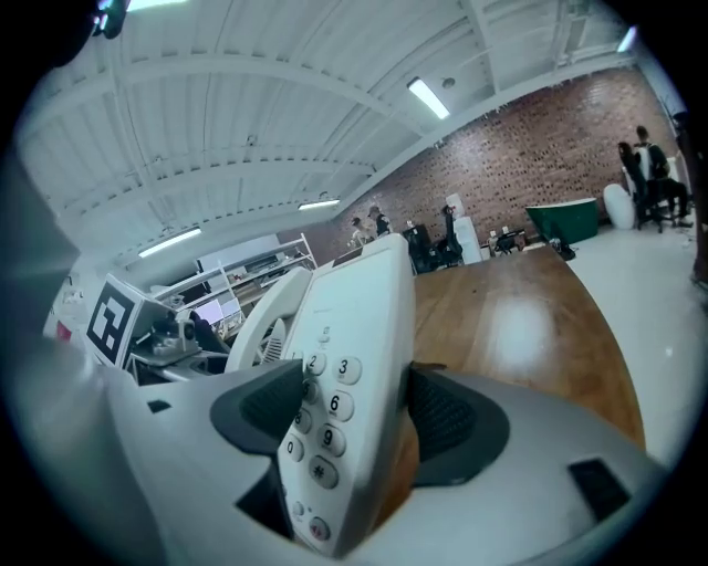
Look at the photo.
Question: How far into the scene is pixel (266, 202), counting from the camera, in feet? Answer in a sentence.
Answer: Its depth is about 10 ft.

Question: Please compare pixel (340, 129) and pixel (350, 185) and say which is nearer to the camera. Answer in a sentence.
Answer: It's pixel (340, 129).

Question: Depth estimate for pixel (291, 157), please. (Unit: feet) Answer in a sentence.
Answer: Pixel (291, 157) sits about 7 ft away.

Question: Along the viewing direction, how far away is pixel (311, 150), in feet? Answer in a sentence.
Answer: Its depth is about 7 ft.

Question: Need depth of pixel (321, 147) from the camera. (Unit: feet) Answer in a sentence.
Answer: That's 7 ft.

